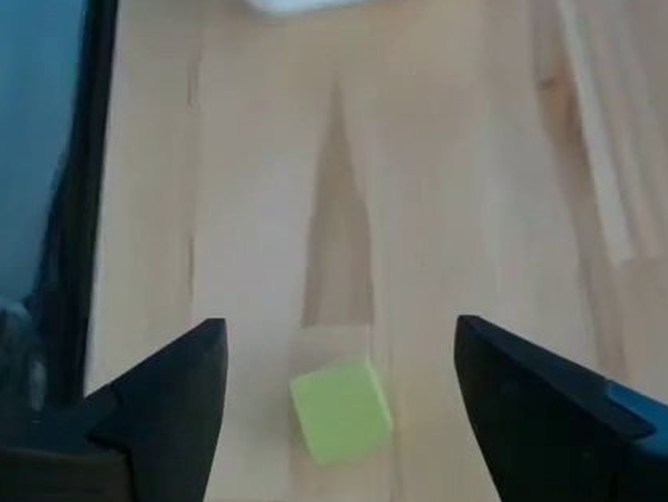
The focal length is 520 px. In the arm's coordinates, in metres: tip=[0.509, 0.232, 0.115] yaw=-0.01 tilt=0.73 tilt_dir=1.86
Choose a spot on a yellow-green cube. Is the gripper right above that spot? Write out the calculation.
Yellow-green cube: pixel (339, 411)
Going straight down, the gripper lands at: (391, 380)
Gap right in the picture ≈ -0.017 m
Gap up in the picture ≈ -0.012 m
Picture right, in the arm's axes = (cos(yaw), sin(yaw)) = (cos(-0.01), sin(-0.01)) = (1.000, -0.010)
Picture up, in the arm's axes = (-sin(yaw), cos(yaw)) = (0.010, 1.000)
Move = gap right × picture right + gap up × picture up = -0.017 × (1.000, -0.010) + (-0.012) × (0.010, 1.000) = (-0.017, -0.012) m
New position = tip + move = (0.509, 0.232) + (-0.017, -0.012) = (0.492, 0.220) m
Distance to move = √((-0.017)² + (-0.012)²) = 0.021 m
Lined up (within 0.02 m)? 0.021 ≥ 0.02, so no
